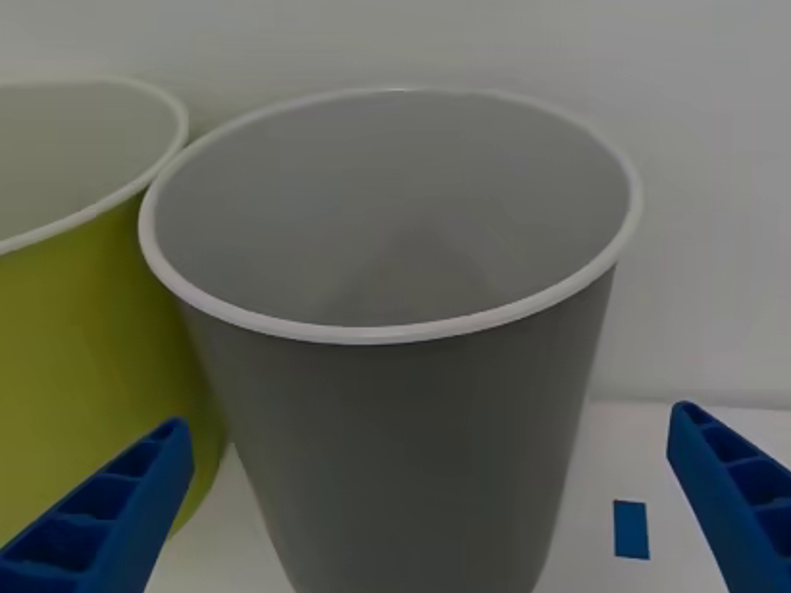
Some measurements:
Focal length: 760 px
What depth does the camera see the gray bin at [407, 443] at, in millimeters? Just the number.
275
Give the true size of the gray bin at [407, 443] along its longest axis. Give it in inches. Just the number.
10.3
